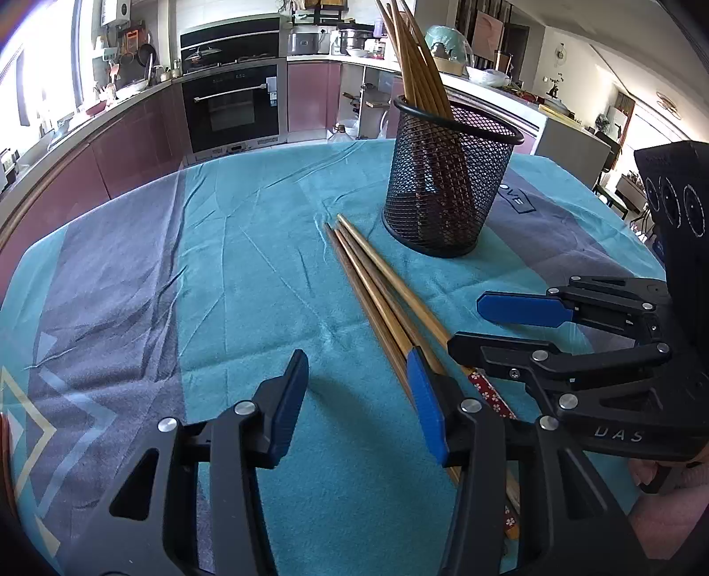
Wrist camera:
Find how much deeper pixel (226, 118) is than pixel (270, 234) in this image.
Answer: 154.9 cm
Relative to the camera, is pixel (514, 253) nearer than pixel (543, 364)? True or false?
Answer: False
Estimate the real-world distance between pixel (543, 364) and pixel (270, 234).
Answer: 18.1 cm
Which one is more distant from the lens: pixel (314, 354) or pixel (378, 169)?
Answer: Pixel (378, 169)
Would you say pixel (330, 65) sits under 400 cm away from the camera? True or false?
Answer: True
